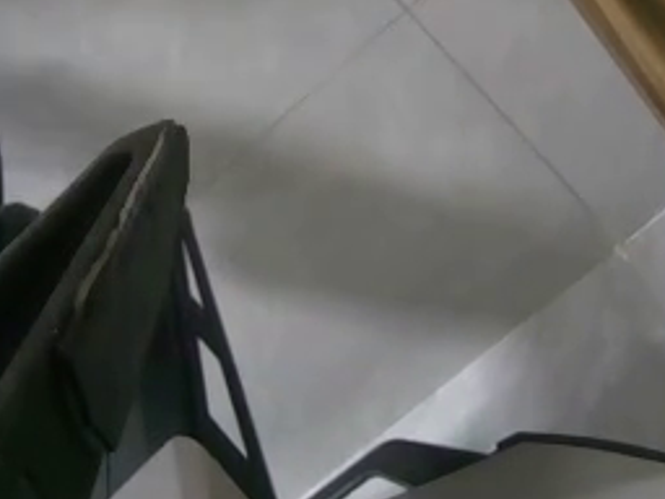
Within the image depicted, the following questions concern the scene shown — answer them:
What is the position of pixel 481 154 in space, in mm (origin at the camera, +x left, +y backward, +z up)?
(-136, -760, 87)

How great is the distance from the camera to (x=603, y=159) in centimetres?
78.3

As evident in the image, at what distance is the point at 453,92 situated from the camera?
27.75 inches

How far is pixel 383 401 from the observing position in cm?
98.5

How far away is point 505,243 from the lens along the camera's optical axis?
0.847 meters

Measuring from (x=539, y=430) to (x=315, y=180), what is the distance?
345 mm

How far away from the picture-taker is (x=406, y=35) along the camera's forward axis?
659 mm

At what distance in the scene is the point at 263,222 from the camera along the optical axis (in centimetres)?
77.9

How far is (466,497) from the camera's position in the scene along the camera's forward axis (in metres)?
0.590

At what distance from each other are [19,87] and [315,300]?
34.2 centimetres

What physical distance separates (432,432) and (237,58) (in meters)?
0.503

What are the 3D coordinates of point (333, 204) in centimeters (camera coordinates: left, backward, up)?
(-0.3, -77.7, 4.2)

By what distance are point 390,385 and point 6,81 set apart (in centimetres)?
51.8

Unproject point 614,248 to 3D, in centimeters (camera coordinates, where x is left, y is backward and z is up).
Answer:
(-29.6, -86.6, 0.1)

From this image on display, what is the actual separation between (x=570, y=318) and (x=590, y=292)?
3.5 centimetres

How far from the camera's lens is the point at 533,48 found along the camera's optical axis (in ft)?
2.237

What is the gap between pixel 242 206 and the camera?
0.761 m

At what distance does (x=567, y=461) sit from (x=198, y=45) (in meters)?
0.397
